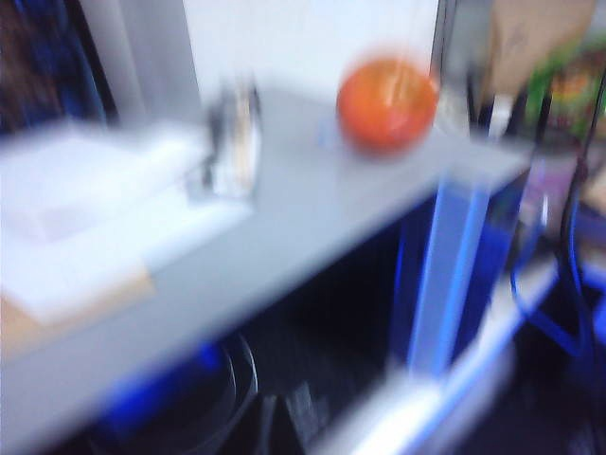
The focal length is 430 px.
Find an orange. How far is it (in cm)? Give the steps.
Location: (385, 102)
Edges: (337, 105), (436, 105)
Size in pixels = 436 - 337 = 99 px
Actual size ≈ 7.2 cm
Depth = focal length × actual size / size in pixels = 430 × 7.2 / 99 = 31.3 cm
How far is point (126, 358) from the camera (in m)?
0.184
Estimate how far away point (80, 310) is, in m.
0.206
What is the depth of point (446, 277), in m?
0.348
